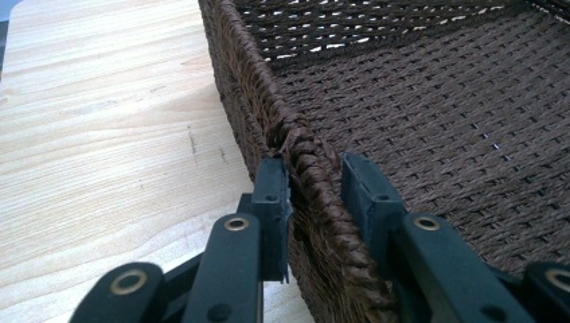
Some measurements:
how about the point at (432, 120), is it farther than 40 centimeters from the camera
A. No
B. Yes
A
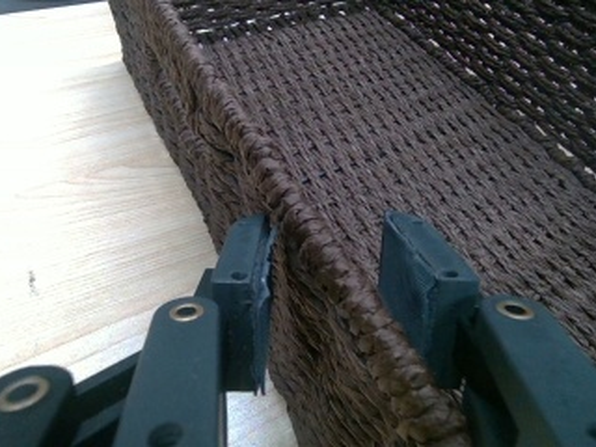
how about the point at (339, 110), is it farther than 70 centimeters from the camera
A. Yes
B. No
B
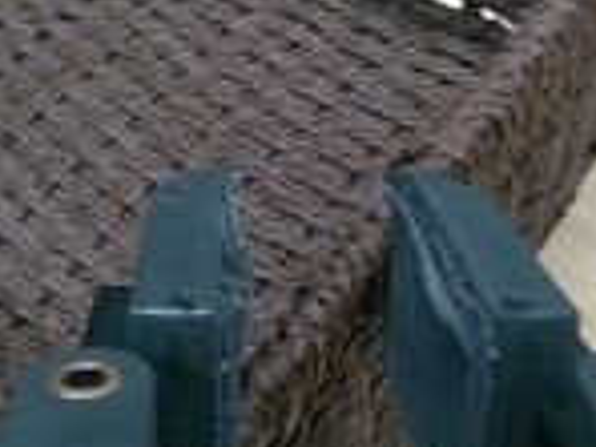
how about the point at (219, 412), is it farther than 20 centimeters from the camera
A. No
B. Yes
A
